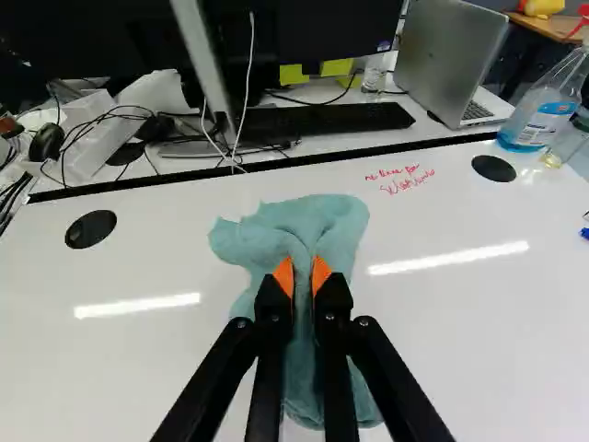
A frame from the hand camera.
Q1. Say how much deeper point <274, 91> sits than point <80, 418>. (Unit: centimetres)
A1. approximately 45.0 cm

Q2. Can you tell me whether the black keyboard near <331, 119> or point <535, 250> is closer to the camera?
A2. point <535, 250>

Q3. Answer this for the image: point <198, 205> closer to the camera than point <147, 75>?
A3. yes

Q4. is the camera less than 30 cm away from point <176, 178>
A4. no

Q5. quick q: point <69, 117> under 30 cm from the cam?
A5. no

